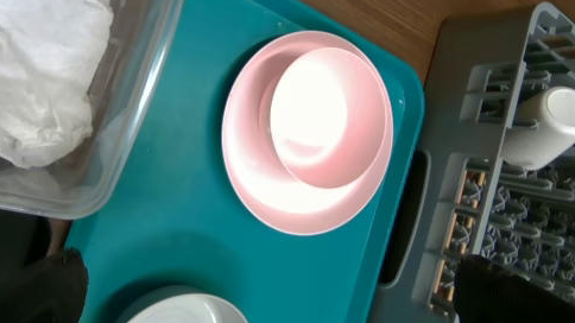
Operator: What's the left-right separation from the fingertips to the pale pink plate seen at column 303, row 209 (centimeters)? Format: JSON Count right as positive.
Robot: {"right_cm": 3.0}
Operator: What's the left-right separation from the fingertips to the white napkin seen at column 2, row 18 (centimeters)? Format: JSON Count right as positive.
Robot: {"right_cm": -16.2}
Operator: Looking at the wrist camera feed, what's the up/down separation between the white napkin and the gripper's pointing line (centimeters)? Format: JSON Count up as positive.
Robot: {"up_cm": 3.3}
